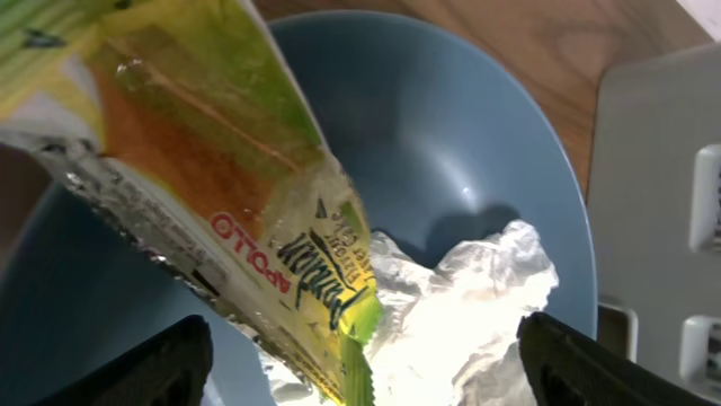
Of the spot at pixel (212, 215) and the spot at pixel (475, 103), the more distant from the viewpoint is the spot at pixel (475, 103).
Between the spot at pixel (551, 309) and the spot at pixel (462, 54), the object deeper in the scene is the spot at pixel (551, 309).
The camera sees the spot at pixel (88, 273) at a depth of 8.1 centimetres.
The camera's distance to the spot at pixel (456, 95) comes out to 13.7 centimetres.
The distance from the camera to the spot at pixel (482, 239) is 17.0 centimetres.
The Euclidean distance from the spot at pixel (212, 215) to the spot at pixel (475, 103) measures 10.7 centimetres.
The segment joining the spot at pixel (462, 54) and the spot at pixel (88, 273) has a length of 12.3 centimetres.
